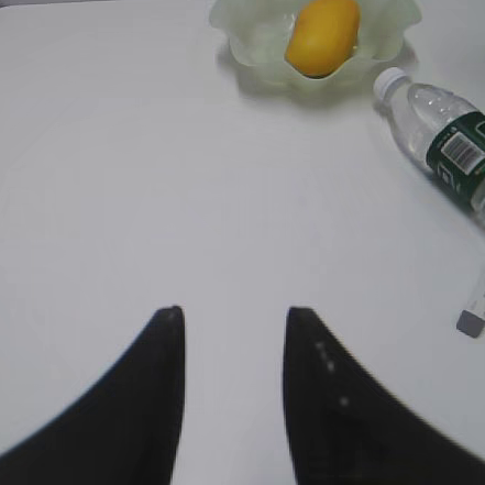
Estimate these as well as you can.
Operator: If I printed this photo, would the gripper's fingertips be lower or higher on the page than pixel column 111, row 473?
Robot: higher
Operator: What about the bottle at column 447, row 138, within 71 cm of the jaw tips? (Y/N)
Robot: Y
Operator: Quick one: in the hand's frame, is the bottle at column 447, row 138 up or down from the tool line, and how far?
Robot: 3.2 cm down
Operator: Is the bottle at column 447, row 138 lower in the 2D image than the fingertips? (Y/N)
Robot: N
